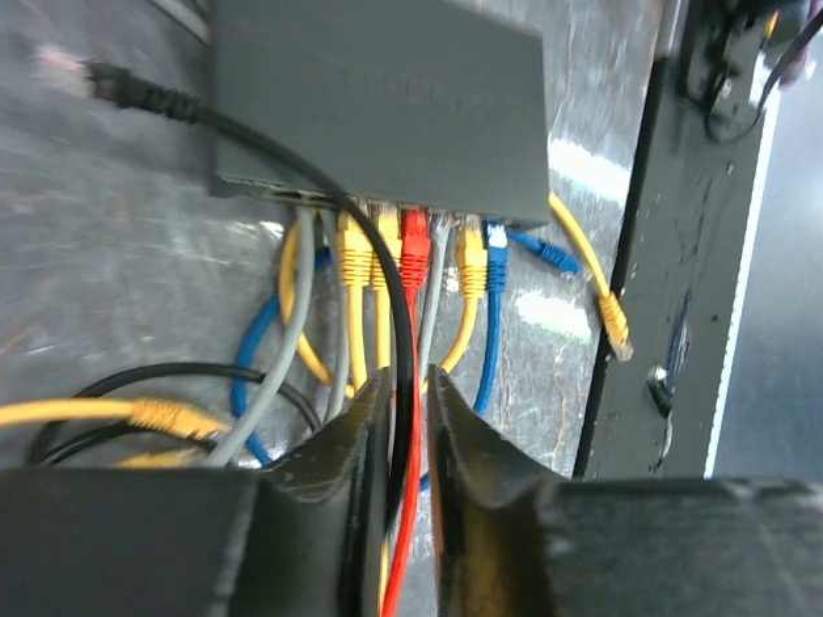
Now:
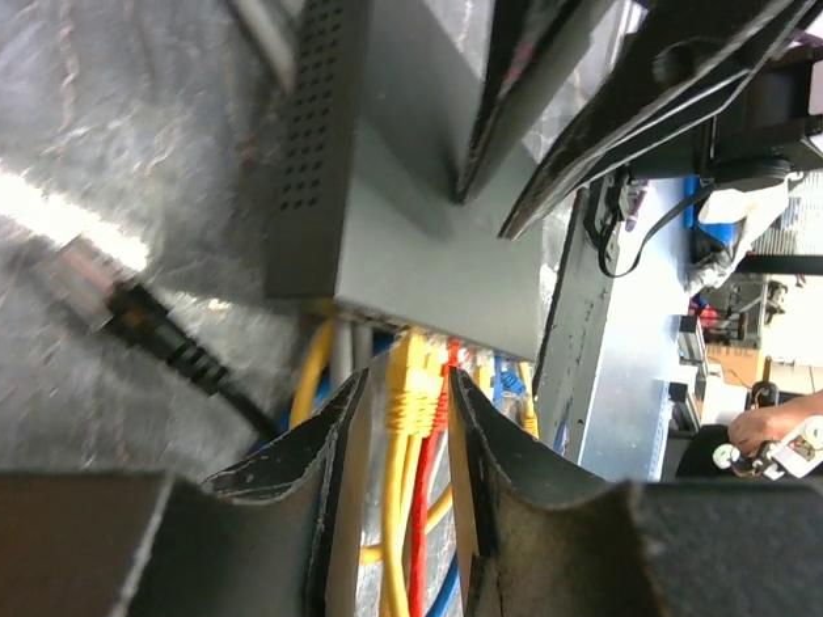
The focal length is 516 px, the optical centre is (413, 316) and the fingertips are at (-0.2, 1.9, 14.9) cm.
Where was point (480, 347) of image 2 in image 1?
[453, 212]
